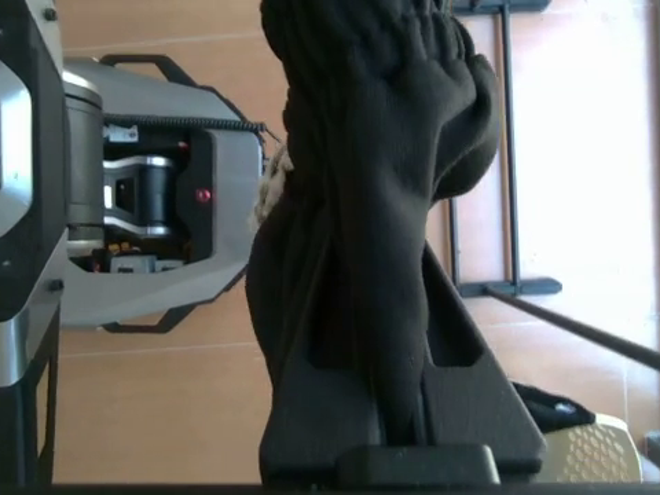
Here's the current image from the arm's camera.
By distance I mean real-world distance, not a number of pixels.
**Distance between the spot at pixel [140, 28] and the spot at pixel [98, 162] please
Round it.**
Around 90 centimetres.

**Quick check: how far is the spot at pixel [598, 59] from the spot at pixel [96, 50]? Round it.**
Around 131 centimetres.

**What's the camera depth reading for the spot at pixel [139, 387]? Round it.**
Around 124 centimetres.

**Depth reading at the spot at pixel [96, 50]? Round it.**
Around 121 centimetres.

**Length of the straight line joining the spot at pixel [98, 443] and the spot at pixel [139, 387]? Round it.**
Around 21 centimetres.

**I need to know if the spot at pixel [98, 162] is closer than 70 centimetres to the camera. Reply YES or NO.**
YES.

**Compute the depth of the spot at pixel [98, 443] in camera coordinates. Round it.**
Around 126 centimetres.

